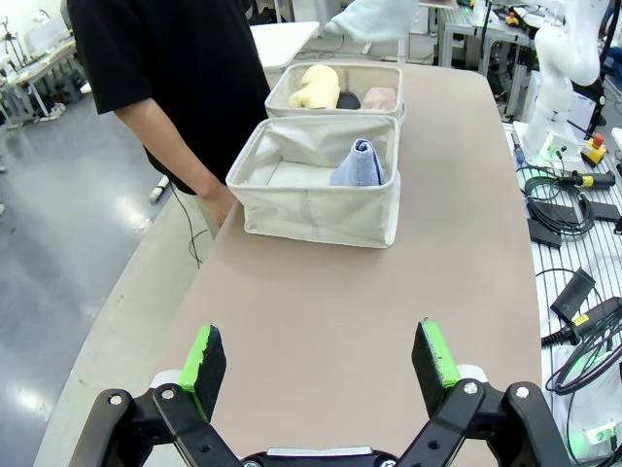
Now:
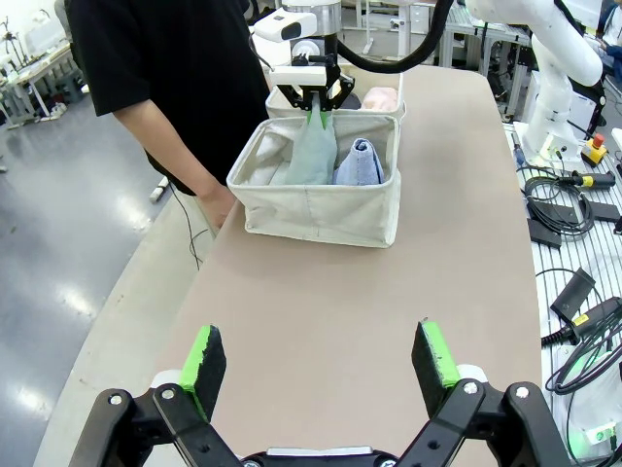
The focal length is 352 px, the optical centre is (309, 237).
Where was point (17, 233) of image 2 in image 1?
[15, 234]
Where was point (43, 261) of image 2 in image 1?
[42, 261]
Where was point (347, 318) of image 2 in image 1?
[347, 319]
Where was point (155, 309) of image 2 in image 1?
[155, 310]
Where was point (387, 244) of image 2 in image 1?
[386, 245]
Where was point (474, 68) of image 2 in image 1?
[474, 68]
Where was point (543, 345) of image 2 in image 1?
[543, 346]
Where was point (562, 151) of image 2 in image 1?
[562, 151]
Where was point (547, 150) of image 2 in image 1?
[547, 150]
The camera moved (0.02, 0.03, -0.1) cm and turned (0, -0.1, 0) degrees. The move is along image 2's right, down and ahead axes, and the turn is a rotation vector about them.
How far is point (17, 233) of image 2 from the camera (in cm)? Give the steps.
In image 1: (15, 234)
Lens distortion: too large to triangulate
Estimated depth ≈ 214.6 cm
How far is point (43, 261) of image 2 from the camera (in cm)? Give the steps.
In image 1: (42, 261)
Lens distortion: too large to triangulate
Estimated depth ≈ 192.2 cm
